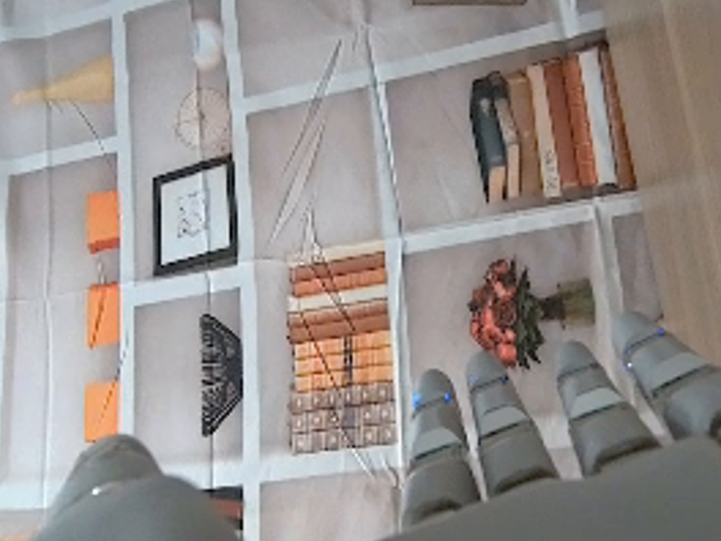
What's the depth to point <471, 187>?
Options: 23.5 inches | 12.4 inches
23.5 inches
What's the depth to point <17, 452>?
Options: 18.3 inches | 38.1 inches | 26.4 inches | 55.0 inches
26.4 inches
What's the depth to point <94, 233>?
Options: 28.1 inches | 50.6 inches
28.1 inches
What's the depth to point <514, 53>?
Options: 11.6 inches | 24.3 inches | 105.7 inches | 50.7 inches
24.3 inches
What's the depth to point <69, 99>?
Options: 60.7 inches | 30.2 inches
30.2 inches
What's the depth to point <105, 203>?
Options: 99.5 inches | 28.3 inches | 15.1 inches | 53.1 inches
28.3 inches
